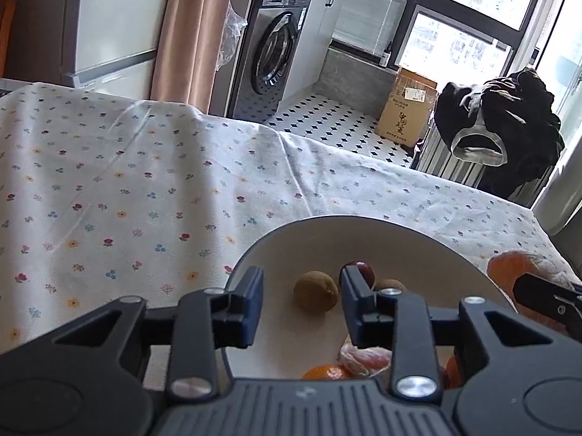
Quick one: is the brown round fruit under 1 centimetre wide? no
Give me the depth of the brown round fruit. 23.8 centimetres
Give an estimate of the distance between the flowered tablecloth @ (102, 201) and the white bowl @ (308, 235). 16.2 centimetres
